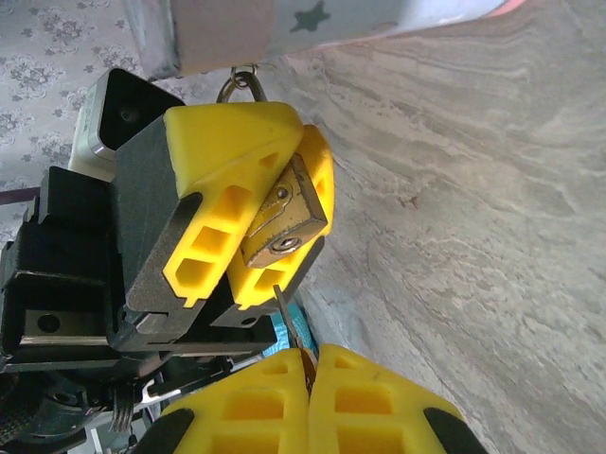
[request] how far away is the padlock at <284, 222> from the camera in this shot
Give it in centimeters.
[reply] 10.6 cm.
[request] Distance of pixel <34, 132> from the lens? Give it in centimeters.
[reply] 58.2 cm.
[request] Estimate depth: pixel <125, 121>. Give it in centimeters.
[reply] 16.4 cm.
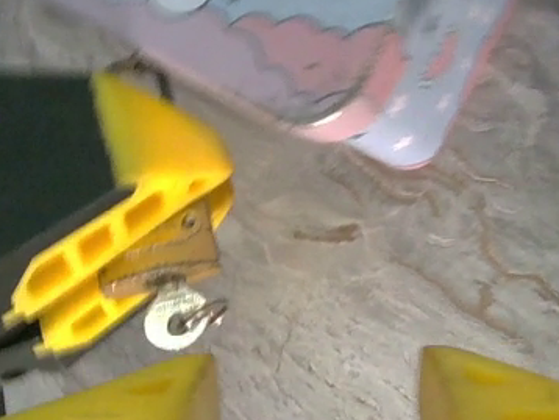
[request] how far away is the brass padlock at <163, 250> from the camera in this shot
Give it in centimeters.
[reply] 15.4 cm.
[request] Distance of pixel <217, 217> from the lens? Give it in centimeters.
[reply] 17.5 cm.
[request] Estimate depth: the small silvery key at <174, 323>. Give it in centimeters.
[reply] 18.0 cm.
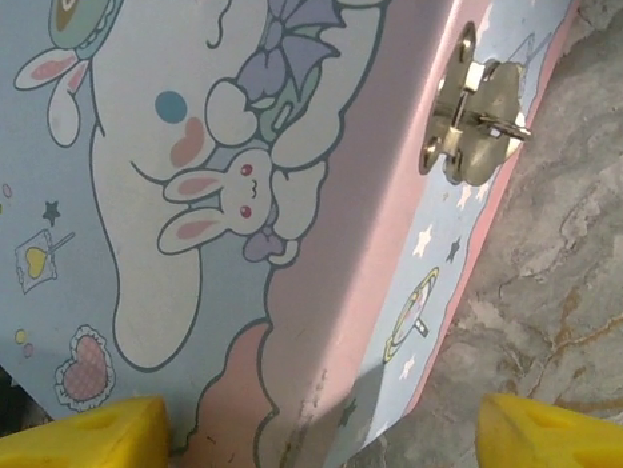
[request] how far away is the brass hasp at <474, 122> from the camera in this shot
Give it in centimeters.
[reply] 8.6 cm.
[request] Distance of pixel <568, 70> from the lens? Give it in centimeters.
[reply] 12.5 cm.
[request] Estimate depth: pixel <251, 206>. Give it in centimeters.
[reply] 8.3 cm.
